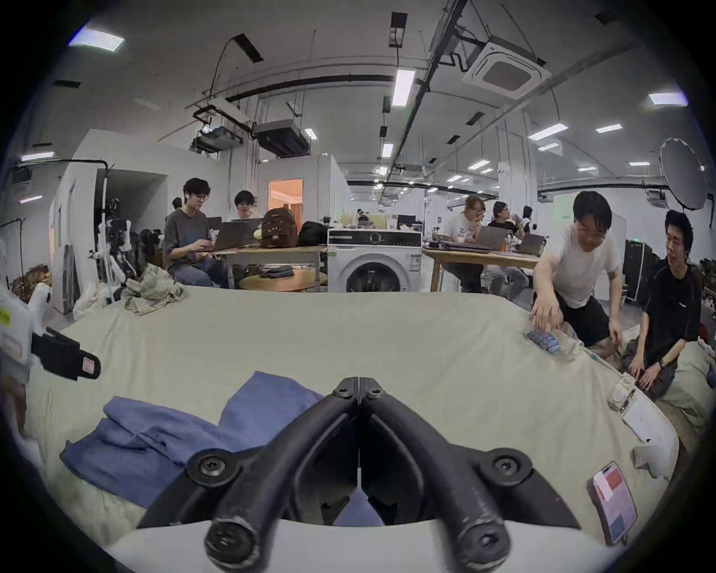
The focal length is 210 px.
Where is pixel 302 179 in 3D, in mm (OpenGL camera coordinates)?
(-1603, 3134, -5573)

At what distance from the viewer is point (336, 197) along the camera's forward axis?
637.2 cm

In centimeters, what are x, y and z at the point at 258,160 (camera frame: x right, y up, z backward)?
(-300.5, 382.3, -524.3)

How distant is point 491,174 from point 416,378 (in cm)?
853.6

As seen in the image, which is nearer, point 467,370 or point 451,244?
point 467,370

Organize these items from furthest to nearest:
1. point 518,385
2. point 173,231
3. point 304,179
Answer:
point 304,179 > point 173,231 > point 518,385

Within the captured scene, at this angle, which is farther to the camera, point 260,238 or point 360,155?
point 360,155

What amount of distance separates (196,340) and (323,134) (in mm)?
7838

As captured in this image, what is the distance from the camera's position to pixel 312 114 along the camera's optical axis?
5.20m

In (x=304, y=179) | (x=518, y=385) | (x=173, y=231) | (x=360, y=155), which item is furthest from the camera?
(x=360, y=155)

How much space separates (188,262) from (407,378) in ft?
5.75

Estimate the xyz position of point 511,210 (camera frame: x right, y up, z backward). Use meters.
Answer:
(4.367, 2.167, -4.752)

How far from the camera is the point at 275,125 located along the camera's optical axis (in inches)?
152.16

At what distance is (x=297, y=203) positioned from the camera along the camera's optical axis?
5.84 m

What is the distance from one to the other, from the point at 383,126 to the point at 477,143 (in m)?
3.28

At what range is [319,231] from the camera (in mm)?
1347

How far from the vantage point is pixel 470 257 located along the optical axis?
3.995 feet

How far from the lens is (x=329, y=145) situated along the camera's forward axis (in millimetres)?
6421

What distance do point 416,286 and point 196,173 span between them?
19.103ft

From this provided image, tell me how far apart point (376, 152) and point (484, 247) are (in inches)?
274.53

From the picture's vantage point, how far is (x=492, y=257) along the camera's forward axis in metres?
1.20

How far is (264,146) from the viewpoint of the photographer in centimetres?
440.1

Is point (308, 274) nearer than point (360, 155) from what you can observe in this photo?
Yes
